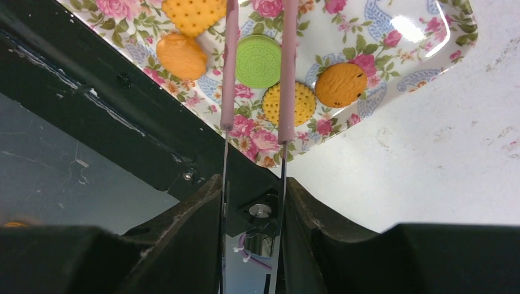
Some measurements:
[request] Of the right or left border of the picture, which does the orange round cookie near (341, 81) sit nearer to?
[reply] right
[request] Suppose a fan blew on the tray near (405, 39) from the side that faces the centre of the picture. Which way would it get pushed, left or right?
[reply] right
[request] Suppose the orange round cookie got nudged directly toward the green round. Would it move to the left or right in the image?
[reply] left
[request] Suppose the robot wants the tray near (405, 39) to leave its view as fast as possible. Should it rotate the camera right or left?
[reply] left
